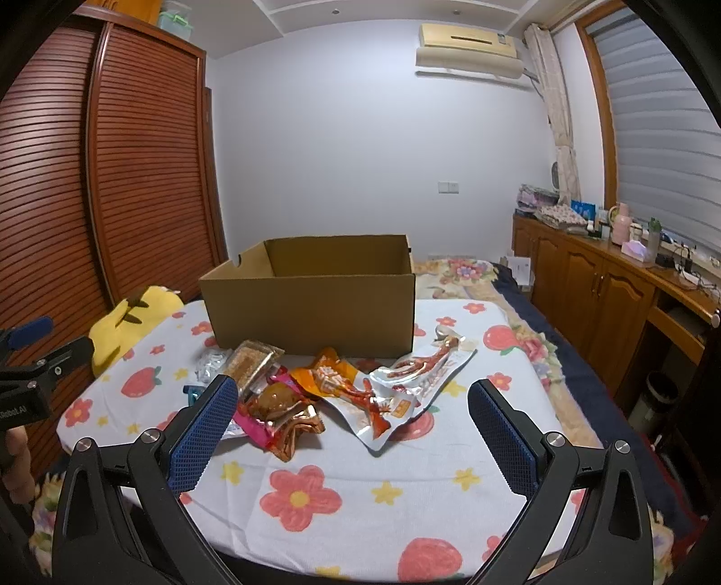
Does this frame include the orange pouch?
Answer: yep
